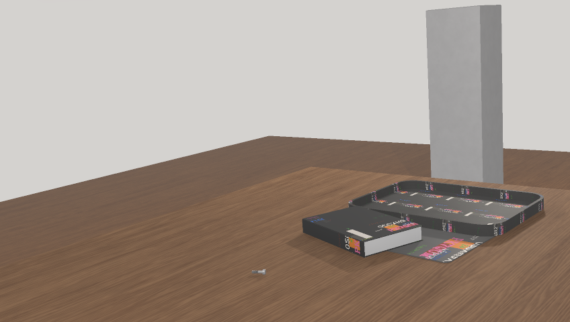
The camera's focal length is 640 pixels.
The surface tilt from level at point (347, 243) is 90°.
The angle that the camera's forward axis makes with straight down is 79°.
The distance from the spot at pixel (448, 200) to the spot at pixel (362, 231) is 29.0 cm.
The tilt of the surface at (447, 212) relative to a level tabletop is 0°.
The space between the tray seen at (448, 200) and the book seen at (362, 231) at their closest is 0.8 cm.
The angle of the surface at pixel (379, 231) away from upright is 90°.
